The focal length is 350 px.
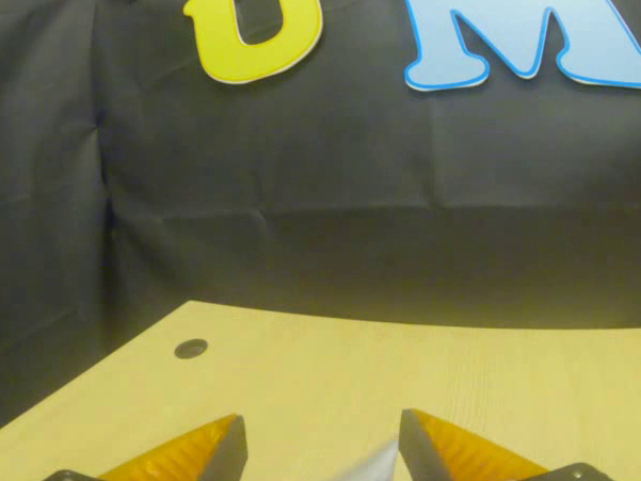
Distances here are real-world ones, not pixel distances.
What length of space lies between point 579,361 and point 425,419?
1.107ft

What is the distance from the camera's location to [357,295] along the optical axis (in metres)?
0.563

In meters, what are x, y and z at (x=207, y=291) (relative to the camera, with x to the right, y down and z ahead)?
(-0.261, 0.130, 0.755)

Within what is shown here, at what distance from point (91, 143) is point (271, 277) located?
0.707 metres

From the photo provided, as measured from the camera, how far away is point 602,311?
356mm

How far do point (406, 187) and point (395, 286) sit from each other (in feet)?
0.573

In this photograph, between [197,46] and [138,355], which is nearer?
[138,355]

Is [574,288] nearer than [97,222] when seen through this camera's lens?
Yes

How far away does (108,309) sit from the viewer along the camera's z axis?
2.855 ft

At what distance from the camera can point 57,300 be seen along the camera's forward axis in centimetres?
70.5

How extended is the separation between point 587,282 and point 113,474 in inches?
20.63

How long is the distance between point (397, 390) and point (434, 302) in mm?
202

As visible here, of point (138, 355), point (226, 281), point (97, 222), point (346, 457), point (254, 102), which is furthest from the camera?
point (97, 222)

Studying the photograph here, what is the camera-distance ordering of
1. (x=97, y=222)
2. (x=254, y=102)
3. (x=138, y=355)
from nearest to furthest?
(x=138, y=355)
(x=254, y=102)
(x=97, y=222)

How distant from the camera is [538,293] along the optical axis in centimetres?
40.9

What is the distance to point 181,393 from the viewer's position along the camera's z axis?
373 millimetres

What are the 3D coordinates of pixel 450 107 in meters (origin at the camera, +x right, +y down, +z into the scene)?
(0.174, -0.208, 0.410)

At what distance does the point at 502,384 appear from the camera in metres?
0.308

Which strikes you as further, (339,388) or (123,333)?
(123,333)

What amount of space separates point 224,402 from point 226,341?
159 millimetres

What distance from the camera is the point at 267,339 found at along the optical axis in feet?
1.611

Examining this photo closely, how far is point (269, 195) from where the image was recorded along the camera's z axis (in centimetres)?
59.6

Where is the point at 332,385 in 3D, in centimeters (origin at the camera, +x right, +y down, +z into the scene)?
(1.4, 18.6, 35.9)
